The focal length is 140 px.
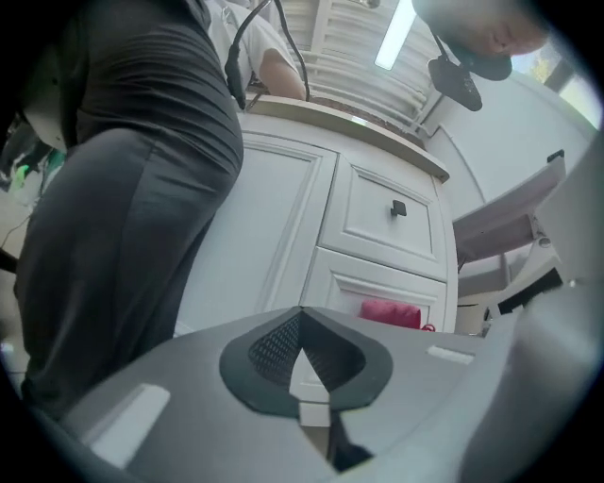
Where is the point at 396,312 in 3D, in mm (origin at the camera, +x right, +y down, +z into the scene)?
(110, 84, 138)

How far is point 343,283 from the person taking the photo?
0.189 meters

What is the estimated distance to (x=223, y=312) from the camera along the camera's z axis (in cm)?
16.2

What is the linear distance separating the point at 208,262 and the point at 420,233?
15.13 inches

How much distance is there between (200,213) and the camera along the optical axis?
0.129m

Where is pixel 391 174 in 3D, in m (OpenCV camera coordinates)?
(0.204, -0.153, 0.280)

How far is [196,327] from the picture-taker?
0.489 ft

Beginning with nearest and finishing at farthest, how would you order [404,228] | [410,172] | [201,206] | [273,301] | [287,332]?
[287,332]
[201,206]
[273,301]
[404,228]
[410,172]

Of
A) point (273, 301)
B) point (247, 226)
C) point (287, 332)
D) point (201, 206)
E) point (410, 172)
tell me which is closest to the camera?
point (287, 332)

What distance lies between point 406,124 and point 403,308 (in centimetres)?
272.0

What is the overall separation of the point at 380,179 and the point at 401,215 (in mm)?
87

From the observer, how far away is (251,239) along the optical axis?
19.9 centimetres

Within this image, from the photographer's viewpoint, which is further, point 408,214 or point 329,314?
point 408,214

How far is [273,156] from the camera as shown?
25.8 cm

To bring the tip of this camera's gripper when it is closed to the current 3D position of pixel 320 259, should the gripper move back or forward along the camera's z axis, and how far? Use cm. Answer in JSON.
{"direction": "forward", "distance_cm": 8.6}

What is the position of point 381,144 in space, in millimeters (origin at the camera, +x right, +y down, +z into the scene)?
(206, -250, 302)

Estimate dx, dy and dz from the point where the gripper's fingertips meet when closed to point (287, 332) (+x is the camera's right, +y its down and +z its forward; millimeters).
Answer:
(-18, 7, -26)

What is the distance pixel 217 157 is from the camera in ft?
0.406

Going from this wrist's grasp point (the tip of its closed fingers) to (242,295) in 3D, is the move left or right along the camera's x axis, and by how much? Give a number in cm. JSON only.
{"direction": "left", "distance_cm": 8.8}

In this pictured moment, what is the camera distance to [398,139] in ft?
0.933

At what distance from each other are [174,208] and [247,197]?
0.133 m

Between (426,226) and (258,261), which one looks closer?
(258,261)

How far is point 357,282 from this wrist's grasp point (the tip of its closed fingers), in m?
0.107

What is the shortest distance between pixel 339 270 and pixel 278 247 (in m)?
0.091

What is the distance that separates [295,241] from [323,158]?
187 mm

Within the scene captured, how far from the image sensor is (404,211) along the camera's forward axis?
231 millimetres

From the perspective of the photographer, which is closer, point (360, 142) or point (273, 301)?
point (273, 301)
